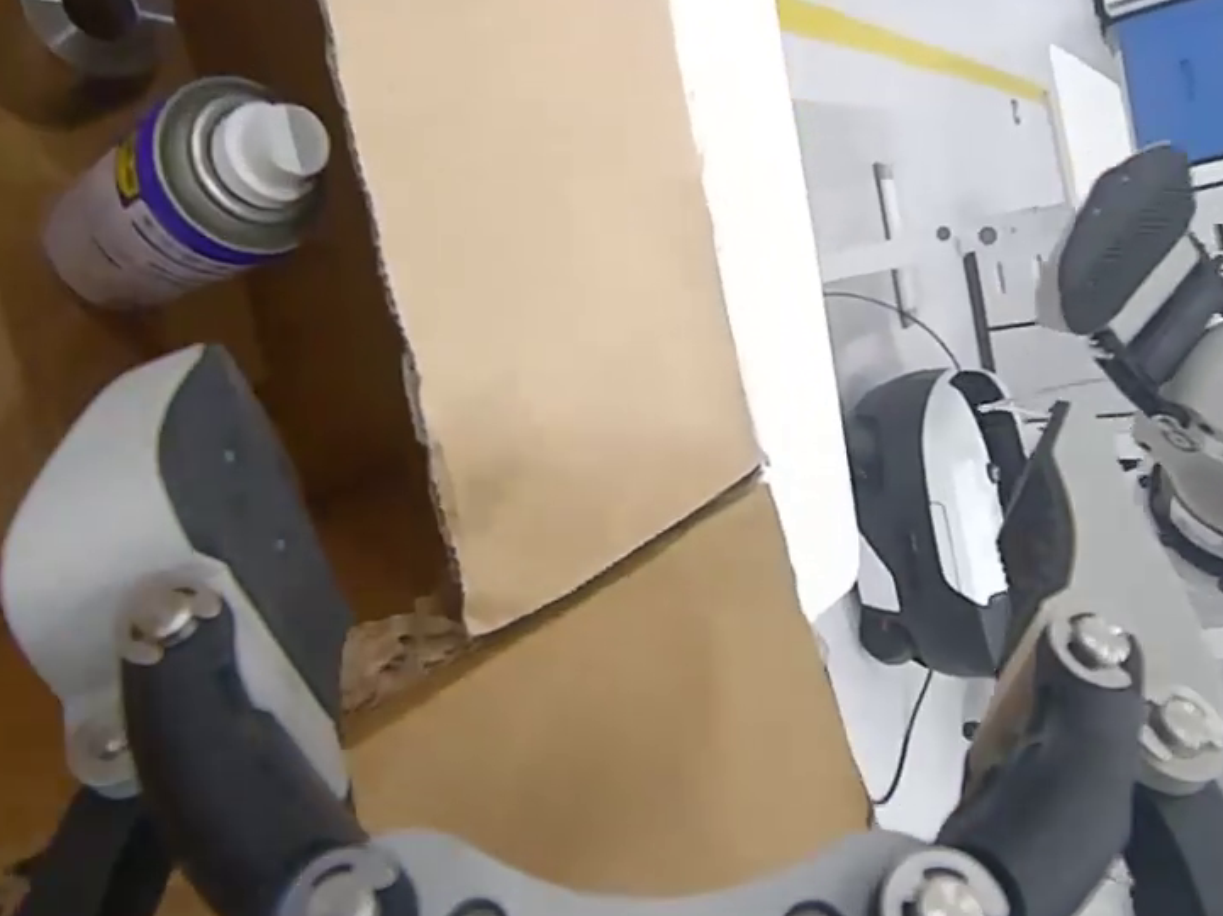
Seen through the front of a slide of this image, which side holds the small metal cylinder at column 80, row 31, right or left? -> left
To make the centring error on the small metal cylinder at column 80, row 31 worse, should the camera be rotated right or left? -> right
